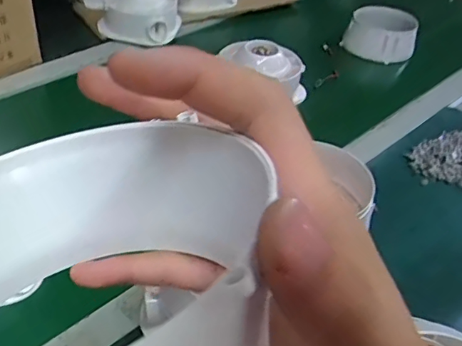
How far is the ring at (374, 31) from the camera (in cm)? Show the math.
Opposite edges: (345, 30), (415, 47)
True size ≈ 13.3 cm
Size in the image = sqrt((415 - 345)^2 + (47 - 30)^2) = 72 px
Focal length ≈ 500 px
Depth = focal length * true size / size in the image = 500 * 13.3 / 72 = 92.4 cm
